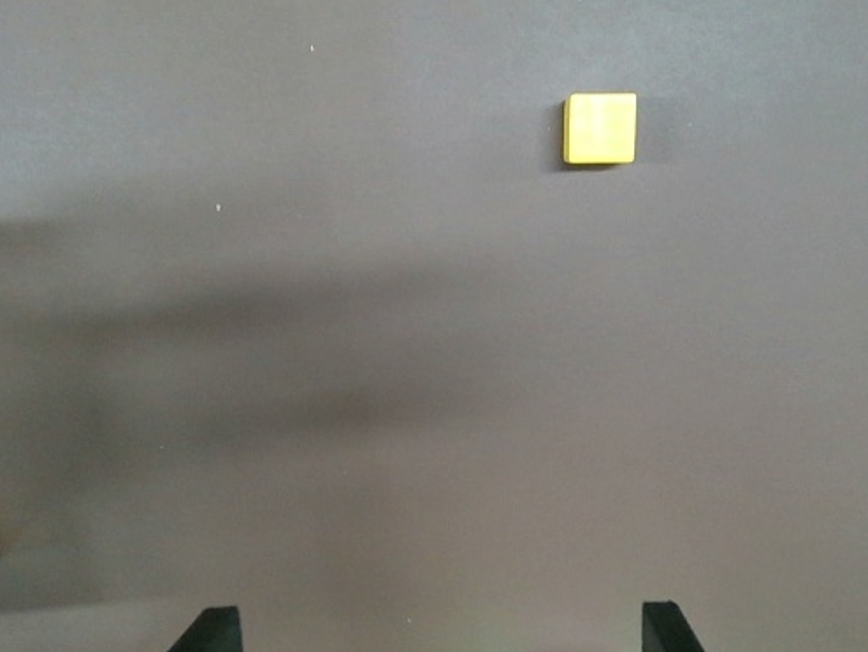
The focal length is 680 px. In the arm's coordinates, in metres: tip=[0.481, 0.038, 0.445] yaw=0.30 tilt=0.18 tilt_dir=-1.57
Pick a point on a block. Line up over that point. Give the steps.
Block: at (598, 118)
Going straight down, the gripper lands at: (496, 286)
Gap right in the picture ≈ 0.079 m
Gap up in the picture ≈ 0.135 m
Picture right, in the arm's axes = (cos(yaw), sin(yaw)) = (cos(0.30), sin(0.30)) = (0.955, 0.296)
Picture up, in the arm's axes = (-sin(yaw), cos(yaw)) = (-0.296, 0.955)
Move = gap right × picture right + gap up × picture up = 0.079 × (0.955, 0.296) + 0.135 × (-0.296, 0.955) = (0.035, 0.152) m
New position = tip + move = (0.481, 0.038) + (0.035, 0.152) = (0.516, 0.190) m
Length of the move = √(0.035² + 0.152²) = 0.156 m
Lined up before the move (within 0.02 m)? 0.156 ≥ 0.02, so no
